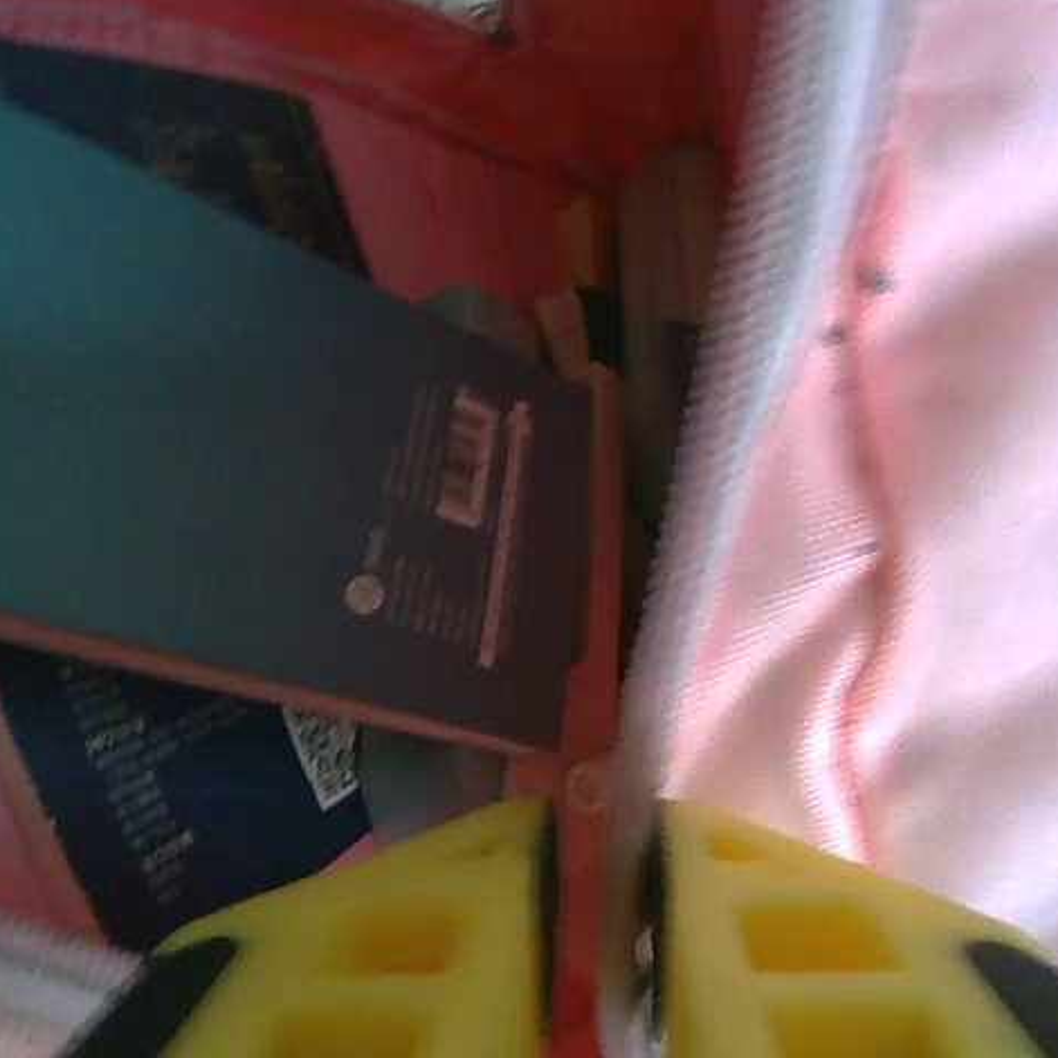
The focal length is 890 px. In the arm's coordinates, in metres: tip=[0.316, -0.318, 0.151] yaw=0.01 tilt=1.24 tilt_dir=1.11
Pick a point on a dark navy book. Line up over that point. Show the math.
Dark navy book: at (277, 542)
Spot straight below the gripper: (84, 922)
Error right in the picture ~ 0.000 m
Error up in the picture ~ 0.061 m
Picture right, in the arm's axes = (cos(yaw), sin(yaw)) = (cos(0.01), sin(0.01)) = (1.000, 0.010)
Picture up, in the arm's axes = (-sin(yaw), cos(yaw)) = (-0.010, 1.000)
Move = error right * picture right + error up * picture up = 0.000 * (1.000, 0.010) + 0.061 * (-0.010, 1.000) = (-0.001, 0.061) m
Goal = tip + move = (0.316, -0.318) + (-0.001, 0.061) = (0.315, -0.257) m
Distance to move = sqrt((-0.001)**2 + 0.061**2) = 0.061 m
Lined up before moving (within 0.02 m)? 0.061 >= 0.02, so no
